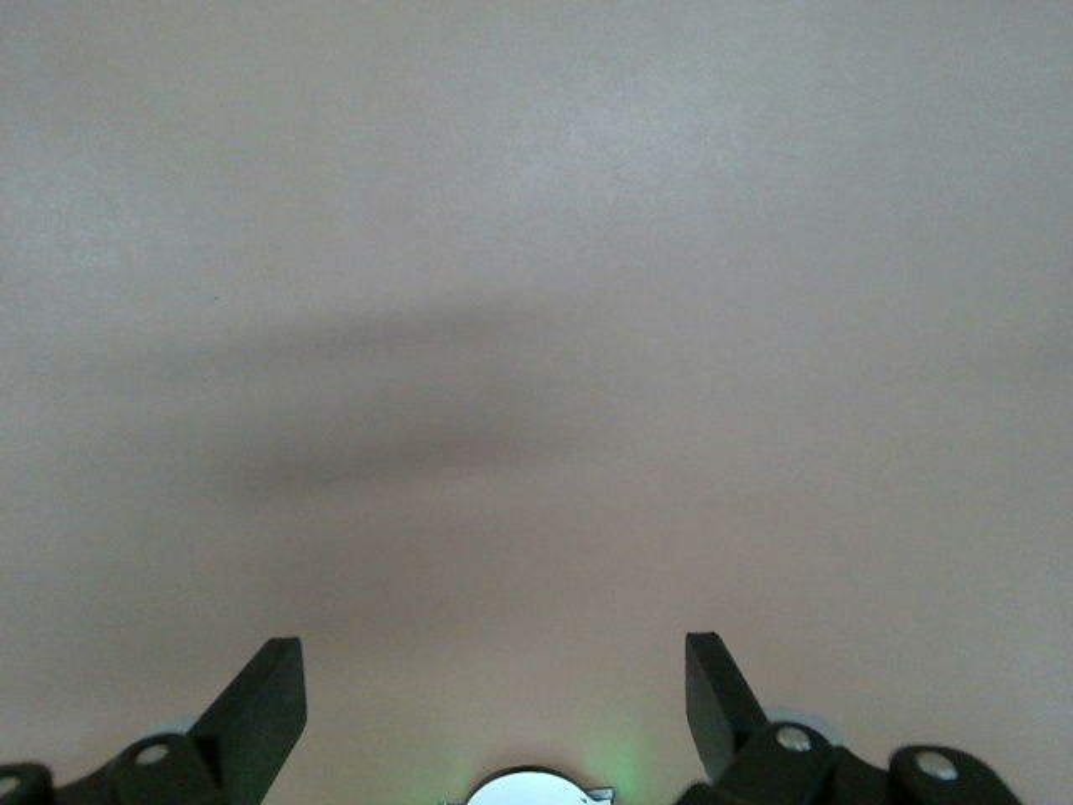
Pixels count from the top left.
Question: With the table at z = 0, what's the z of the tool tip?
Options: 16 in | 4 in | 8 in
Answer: 16 in

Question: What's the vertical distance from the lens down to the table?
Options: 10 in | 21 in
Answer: 21 in

